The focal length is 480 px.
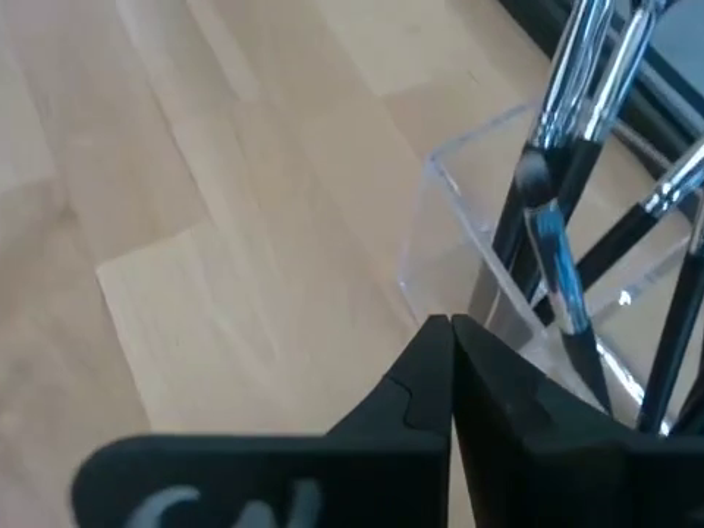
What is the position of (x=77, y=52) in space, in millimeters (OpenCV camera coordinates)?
(-126, -98, 230)

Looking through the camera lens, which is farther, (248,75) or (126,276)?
(248,75)

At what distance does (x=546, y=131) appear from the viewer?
0.12 m

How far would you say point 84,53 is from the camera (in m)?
0.23

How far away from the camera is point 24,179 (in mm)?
200

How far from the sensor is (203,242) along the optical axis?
19.2cm

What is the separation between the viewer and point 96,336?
17.6cm

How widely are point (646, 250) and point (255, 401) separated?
172mm

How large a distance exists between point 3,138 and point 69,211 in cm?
4.8

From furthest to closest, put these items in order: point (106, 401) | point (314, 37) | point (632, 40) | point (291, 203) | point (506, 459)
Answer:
point (314, 37) > point (291, 203) > point (106, 401) > point (632, 40) > point (506, 459)

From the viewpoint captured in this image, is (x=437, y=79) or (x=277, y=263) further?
(x=437, y=79)

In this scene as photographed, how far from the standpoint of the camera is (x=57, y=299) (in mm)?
181

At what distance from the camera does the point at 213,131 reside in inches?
8.45

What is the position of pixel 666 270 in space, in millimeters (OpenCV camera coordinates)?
(126, 3, 179)

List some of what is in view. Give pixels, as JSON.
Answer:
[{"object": "small boxy clear-plastic holder", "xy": [464, 191]}]

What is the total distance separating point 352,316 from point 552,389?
0.386ft

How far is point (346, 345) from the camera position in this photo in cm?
17.7

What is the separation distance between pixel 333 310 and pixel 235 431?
0.05 m
